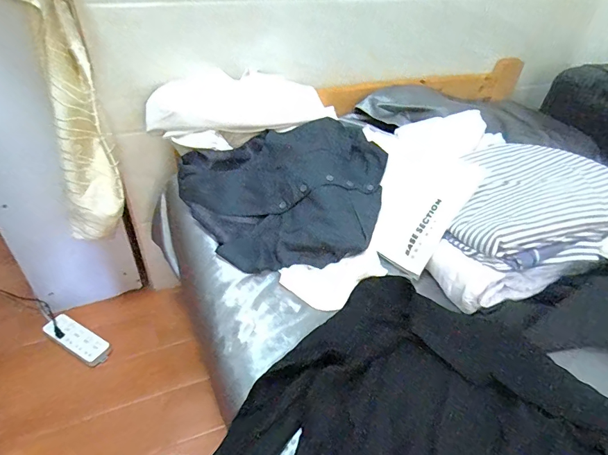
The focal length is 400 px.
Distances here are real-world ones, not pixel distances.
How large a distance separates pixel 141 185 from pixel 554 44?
1487 mm

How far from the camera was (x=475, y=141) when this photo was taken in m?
0.940

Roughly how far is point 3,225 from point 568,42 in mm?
1936

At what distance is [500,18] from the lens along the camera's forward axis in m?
1.346

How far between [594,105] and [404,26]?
64.6cm

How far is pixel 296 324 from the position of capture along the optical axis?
70.5 cm

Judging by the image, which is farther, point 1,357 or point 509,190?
point 1,357

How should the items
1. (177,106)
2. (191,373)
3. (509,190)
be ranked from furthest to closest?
(191,373) → (177,106) → (509,190)

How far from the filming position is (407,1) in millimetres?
1211

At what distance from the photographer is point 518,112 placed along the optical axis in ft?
4.225

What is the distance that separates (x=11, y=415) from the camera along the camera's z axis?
1103mm

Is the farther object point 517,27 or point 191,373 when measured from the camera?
point 517,27

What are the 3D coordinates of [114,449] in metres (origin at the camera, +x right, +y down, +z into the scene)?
(-0.503, 0.589, 1.052)

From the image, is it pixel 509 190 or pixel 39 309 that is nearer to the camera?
pixel 509 190

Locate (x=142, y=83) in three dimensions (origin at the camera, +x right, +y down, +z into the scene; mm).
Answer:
(-401, -358, 988)

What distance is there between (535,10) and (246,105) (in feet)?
3.467

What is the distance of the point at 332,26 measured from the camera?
1.164m

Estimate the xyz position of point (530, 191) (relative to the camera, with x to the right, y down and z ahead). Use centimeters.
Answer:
(45.2, -7.3, 79.3)

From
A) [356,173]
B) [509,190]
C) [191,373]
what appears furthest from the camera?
[191,373]

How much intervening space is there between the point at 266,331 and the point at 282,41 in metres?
0.833

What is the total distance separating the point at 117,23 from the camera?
0.896 meters

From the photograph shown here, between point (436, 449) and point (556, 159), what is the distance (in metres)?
0.646

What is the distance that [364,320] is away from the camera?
0.684 metres
